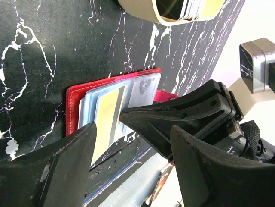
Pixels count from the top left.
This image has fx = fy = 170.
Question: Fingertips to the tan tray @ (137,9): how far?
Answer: 9.4 cm.

